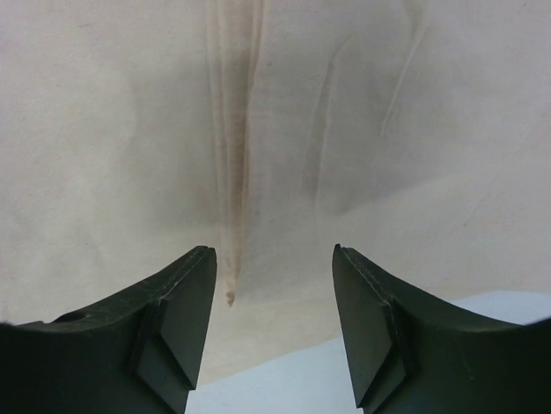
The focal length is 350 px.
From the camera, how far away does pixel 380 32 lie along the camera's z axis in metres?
0.142

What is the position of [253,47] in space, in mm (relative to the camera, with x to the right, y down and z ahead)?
(-9, -65, 139)

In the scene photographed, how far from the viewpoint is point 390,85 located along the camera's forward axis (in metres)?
0.155

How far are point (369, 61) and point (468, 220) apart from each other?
0.378 feet

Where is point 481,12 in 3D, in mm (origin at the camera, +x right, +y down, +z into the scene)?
(85, -80, 141)

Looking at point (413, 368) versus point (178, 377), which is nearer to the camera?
point (413, 368)

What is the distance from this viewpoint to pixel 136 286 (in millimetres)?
95

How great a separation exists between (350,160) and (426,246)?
0.079m

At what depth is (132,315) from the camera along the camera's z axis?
72mm

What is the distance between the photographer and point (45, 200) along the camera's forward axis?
155 millimetres

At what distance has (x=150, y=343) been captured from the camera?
7.6 cm

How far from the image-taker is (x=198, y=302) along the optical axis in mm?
119

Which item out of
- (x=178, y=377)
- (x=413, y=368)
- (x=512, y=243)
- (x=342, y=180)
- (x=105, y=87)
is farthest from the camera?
(x=512, y=243)

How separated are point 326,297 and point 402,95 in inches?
4.96

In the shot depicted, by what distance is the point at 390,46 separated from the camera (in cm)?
14.6

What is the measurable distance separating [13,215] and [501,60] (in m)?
0.232

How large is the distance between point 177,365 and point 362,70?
0.439 ft

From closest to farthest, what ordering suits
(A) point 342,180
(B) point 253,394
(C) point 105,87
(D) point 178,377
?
1. (D) point 178,377
2. (C) point 105,87
3. (A) point 342,180
4. (B) point 253,394

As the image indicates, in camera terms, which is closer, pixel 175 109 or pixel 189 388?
pixel 189 388

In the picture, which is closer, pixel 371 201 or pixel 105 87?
pixel 105 87

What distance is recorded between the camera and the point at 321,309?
223 millimetres

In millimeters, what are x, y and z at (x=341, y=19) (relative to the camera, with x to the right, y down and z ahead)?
(27, -75, 138)

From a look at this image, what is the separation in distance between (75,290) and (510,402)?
0.197 meters
